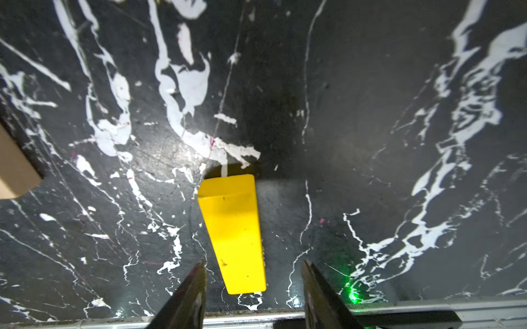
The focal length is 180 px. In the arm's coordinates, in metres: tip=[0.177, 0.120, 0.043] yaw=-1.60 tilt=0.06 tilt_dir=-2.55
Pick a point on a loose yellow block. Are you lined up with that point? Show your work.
Loose yellow block: at (232, 227)
Where the gripper would land: (256, 242)
Offset right in the picture ~ -0.013 m
Offset up in the picture ~ 0.012 m
Picture right, in the arm's axes = (cos(yaw), sin(yaw)) = (cos(-1.60), sin(-1.60)) = (-0.029, -1.000)
Picture up, in the arm's axes = (-sin(yaw), cos(yaw)) = (1.000, -0.029)
Move = offset right * picture right + offset up * picture up = -0.013 * (-0.029, -1.000) + 0.012 * (1.000, -0.029) = (0.012, 0.013) m
New position = tip + move = (0.177, 0.120) + (0.012, 0.013) = (0.189, 0.133) m
Length of the move = sqrt(0.012**2 + 0.013**2) = 0.018 m
Lined up (within 0.02 m)? 0.018 < 0.02, so yes
